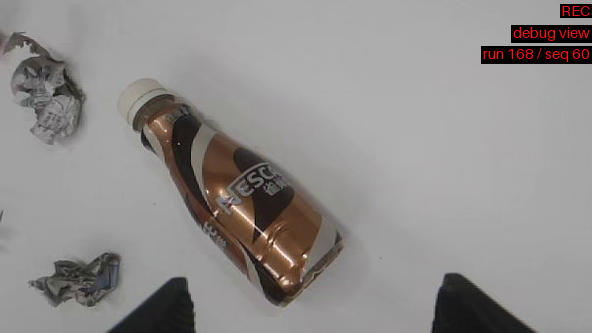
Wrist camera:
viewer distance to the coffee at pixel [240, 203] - 0.27 m
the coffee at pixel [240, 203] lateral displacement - left 0.04 m
